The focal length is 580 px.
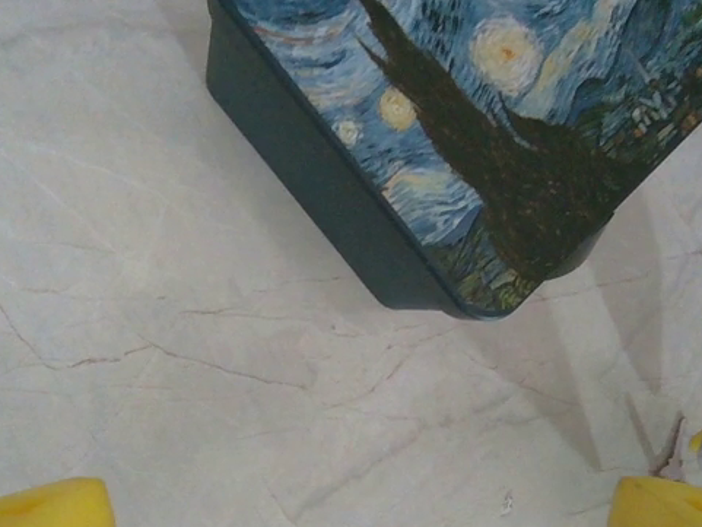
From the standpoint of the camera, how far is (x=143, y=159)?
212mm

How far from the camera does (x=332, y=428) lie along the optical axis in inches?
8.84

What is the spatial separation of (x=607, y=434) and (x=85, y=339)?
0.228 meters

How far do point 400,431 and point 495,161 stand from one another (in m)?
0.120

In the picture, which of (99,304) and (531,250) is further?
(99,304)

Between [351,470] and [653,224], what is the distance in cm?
18.7

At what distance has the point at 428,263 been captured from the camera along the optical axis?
16.0 cm

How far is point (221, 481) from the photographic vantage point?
0.211m

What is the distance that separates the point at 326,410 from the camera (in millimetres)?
225

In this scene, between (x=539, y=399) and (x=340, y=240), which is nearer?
(x=340, y=240)

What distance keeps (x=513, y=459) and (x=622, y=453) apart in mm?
59

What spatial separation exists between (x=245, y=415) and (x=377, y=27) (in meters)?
0.143

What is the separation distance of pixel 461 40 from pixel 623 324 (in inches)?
6.64

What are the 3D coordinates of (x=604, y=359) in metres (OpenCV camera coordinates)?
(0.119, 0.045, 0.264)

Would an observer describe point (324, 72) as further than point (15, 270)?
No

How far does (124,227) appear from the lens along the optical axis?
0.209 metres

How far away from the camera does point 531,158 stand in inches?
6.77

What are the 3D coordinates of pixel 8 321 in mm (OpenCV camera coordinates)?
(-118, 20, 195)

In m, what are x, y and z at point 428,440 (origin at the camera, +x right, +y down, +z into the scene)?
(0.032, 0.074, 0.236)

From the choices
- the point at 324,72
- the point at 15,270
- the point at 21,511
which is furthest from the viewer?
the point at 15,270

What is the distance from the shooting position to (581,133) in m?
0.178

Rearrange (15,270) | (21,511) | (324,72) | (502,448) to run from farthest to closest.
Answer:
1. (502,448)
2. (15,270)
3. (324,72)
4. (21,511)

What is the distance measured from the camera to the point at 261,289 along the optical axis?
221mm
